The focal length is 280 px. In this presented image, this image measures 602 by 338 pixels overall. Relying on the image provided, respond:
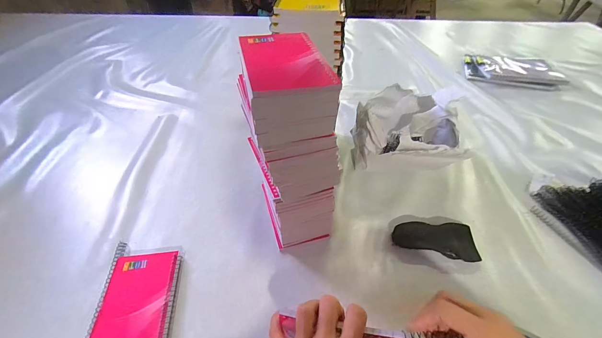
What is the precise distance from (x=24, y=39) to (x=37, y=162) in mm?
715

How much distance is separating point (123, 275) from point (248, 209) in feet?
0.638

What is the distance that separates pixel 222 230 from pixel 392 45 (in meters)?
0.841

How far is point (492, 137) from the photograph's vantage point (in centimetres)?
59.8

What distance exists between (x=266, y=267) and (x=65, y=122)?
574 millimetres

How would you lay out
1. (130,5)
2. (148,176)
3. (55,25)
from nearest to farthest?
1. (148,176)
2. (55,25)
3. (130,5)

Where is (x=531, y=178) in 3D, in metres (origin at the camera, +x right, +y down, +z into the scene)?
(0.432, 0.018, 0.522)

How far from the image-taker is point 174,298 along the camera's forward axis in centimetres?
36.1

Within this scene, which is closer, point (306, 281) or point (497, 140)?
point (306, 281)

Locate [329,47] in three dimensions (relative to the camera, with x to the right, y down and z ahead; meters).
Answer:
(0.038, -0.162, 0.370)

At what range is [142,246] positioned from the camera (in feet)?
1.371

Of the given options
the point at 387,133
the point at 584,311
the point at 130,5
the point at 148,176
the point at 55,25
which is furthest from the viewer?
the point at 130,5

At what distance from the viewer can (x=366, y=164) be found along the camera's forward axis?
0.500 m

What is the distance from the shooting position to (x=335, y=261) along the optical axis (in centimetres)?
40.5

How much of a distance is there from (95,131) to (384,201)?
2.034ft

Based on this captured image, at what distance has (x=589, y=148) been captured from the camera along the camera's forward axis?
572 mm

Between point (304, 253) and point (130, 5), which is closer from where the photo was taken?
point (304, 253)

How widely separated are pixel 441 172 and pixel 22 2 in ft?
5.825

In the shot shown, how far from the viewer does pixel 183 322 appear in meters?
0.349

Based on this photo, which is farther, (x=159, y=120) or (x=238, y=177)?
(x=159, y=120)

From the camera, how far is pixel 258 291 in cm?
38.0

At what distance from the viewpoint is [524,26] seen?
1.076 meters

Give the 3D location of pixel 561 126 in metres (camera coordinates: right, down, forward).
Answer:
(0.584, -0.095, 0.626)
